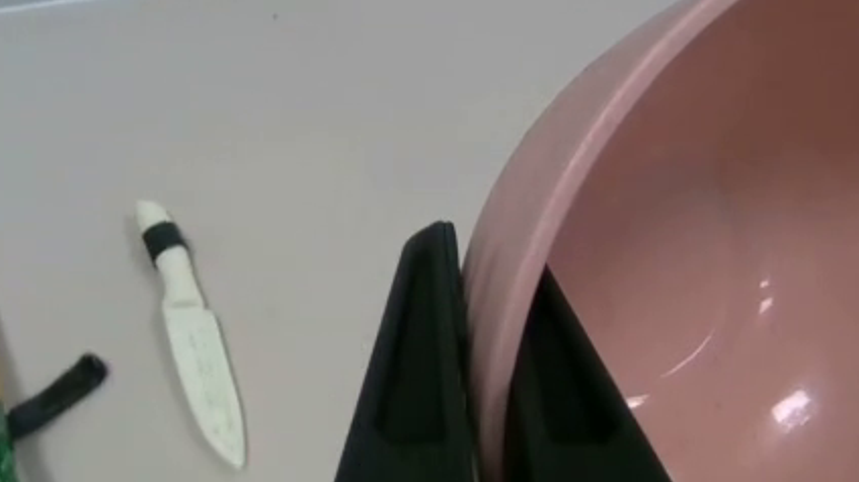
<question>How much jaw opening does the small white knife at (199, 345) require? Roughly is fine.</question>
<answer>roughly 0.03 m</answer>
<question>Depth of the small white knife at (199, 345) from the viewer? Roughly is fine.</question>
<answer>I'd estimate 0.36 m.</answer>
